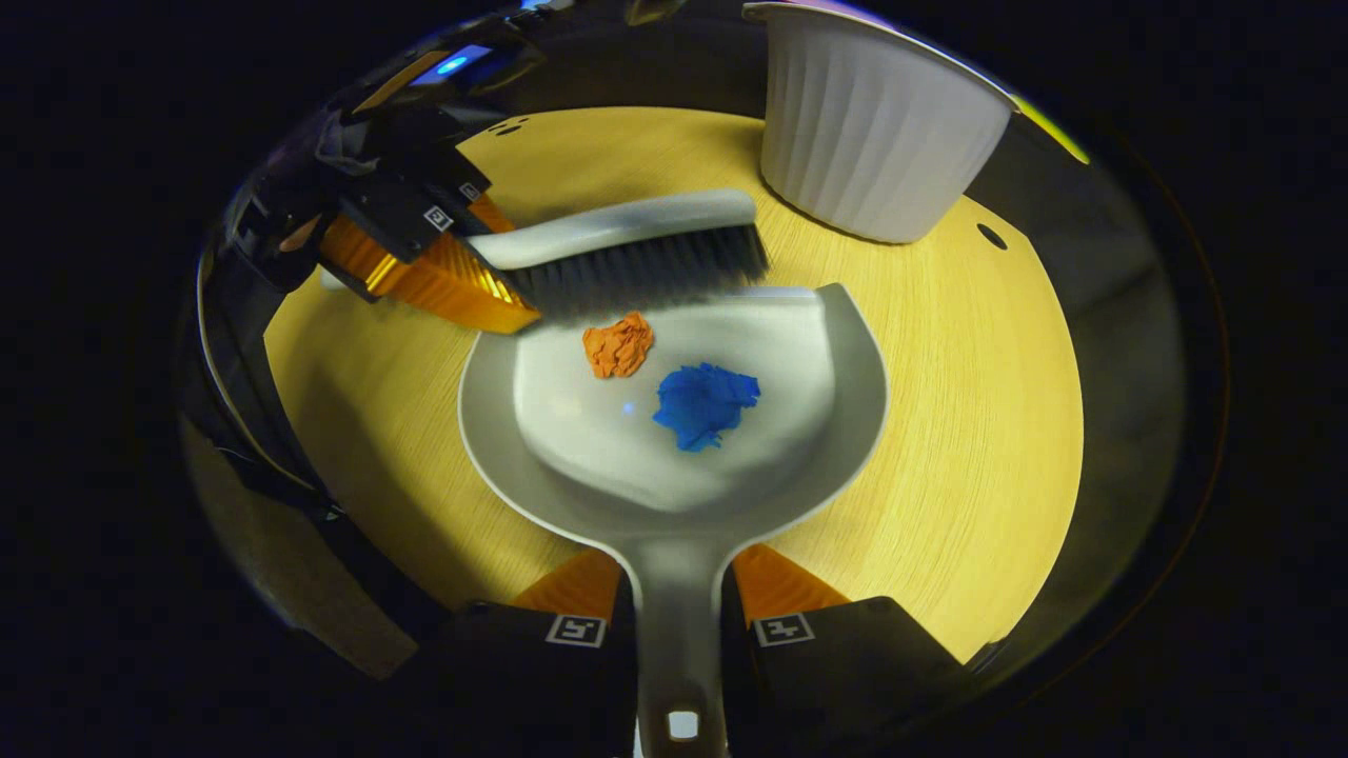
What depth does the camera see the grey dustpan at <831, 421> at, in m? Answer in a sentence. From where the picture was taken, the grey dustpan at <831, 421> is about 0.155 m away.
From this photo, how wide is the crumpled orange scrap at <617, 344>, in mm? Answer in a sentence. The width across the crumpled orange scrap at <617, 344> works out to 38 mm.
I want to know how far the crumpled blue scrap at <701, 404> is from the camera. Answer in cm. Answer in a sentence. Looking through the camera, the crumpled blue scrap at <701, 404> is about 16.5 cm away.
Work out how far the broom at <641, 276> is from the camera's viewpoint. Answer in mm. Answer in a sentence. The broom at <641, 276> lies at roughly 155 mm from the camera.
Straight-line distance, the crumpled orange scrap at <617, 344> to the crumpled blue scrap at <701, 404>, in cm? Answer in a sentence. The vector from the crumpled orange scrap at <617, 344> to the crumpled blue scrap at <701, 404> has a length of 5.8 cm.
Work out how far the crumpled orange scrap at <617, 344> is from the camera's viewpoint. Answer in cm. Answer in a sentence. Seen from the camera, the crumpled orange scrap at <617, 344> lies at a depth of 17.7 cm.
